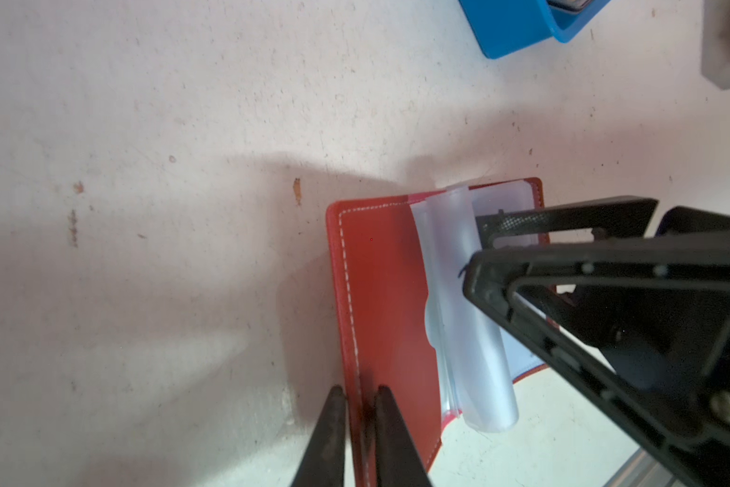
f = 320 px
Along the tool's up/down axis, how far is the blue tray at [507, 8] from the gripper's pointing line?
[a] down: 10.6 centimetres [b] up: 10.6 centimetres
[b]
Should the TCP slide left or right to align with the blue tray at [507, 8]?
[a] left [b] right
[b]
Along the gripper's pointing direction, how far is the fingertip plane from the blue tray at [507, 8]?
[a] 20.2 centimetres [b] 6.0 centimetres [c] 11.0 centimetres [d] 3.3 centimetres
[c]
